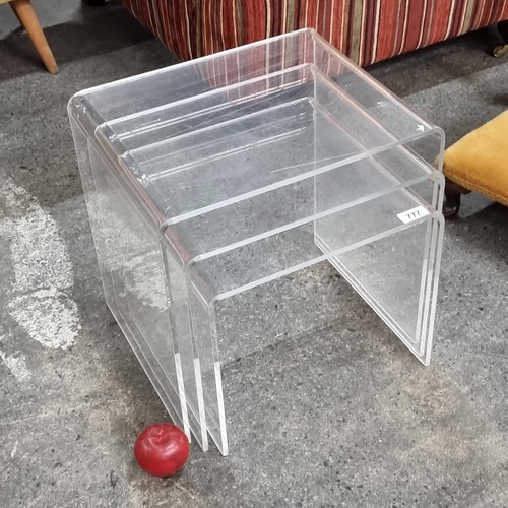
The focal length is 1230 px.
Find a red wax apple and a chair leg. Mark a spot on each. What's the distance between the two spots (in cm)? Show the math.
Red wax apple: pixel (162, 449), depth ≈ 159.4 cm
Chair leg: pixel (452, 199), depth ≈ 200.0 cm
Offset in the image plane ≈ 55.8 cm
Depth offset = 200.0 - 159.4 = 40.6 cm
Total distance = √(offset in the image plane² + depth offset²) = √(55.8² + 40.6²) = 69.0 cm
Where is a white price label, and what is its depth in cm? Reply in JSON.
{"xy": [413, 214], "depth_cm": 164.6}
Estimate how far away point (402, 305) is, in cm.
179.9
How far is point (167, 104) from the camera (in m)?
1.734
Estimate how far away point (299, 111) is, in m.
1.776
